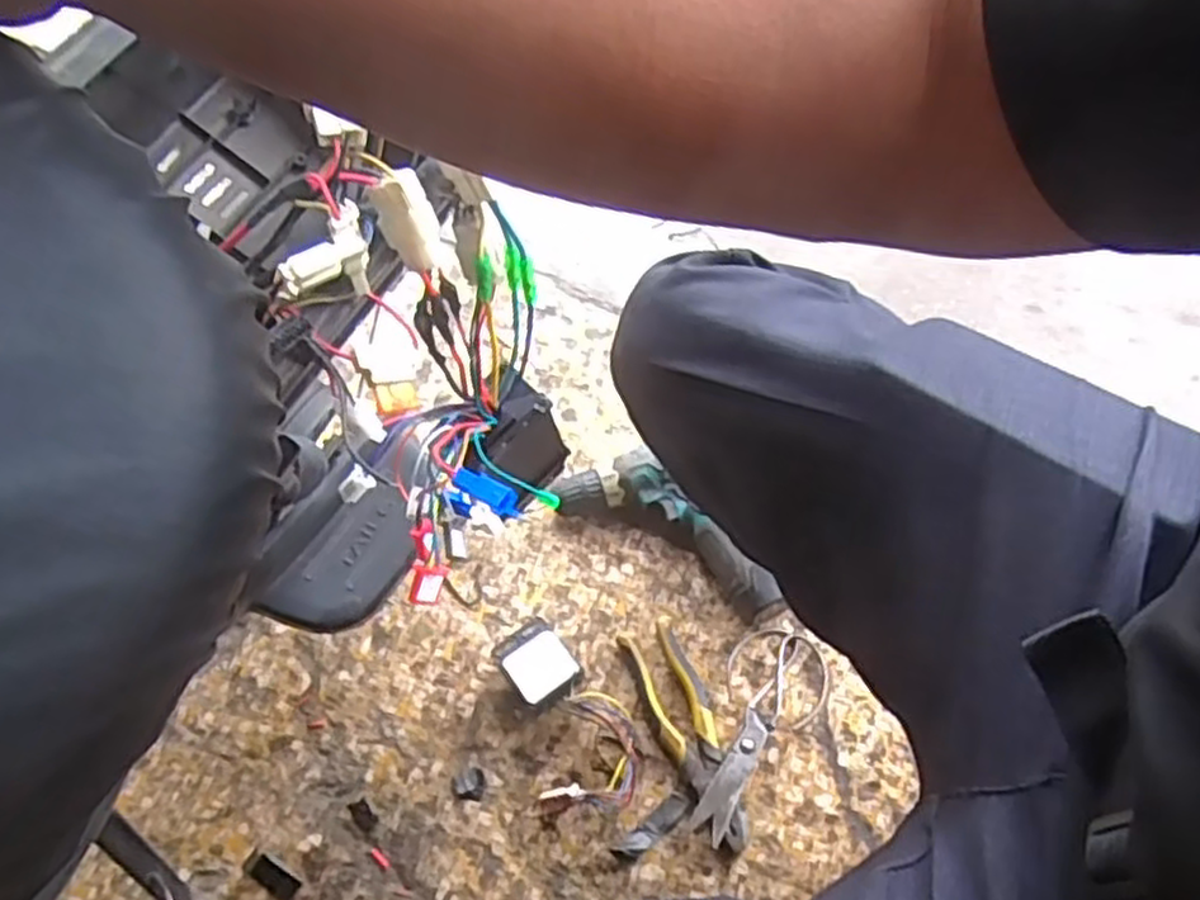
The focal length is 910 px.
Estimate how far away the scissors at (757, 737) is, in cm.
76.4
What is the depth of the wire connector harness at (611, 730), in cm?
74.9
